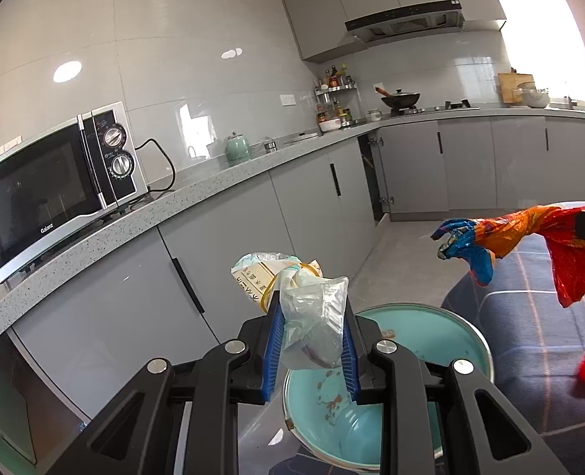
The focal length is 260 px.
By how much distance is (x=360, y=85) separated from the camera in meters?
2.03

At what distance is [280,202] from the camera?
0.82 meters

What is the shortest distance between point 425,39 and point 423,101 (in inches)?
23.93

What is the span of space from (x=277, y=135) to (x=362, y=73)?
1131 mm

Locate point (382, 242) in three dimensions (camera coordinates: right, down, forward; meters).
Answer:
(0.611, 0.038, 1.686)

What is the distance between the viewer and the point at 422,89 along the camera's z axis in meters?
1.75

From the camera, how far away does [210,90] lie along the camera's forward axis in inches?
48.15

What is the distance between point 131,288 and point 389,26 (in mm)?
2288

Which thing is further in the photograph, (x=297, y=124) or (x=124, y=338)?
(x=297, y=124)

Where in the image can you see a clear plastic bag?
(307, 316)

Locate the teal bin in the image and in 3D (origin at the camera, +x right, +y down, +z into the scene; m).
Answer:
(453,328), at (0.190, 0.110, 0.248)

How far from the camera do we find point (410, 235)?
65.50 inches

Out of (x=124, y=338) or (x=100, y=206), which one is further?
(x=100, y=206)

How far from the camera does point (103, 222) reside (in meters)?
0.46

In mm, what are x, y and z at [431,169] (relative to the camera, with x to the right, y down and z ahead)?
(965, -476, 1574)

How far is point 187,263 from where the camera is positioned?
0.55 meters

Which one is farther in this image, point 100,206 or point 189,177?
point 189,177

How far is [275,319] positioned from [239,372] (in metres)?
0.03

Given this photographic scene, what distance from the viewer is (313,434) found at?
0.23 meters
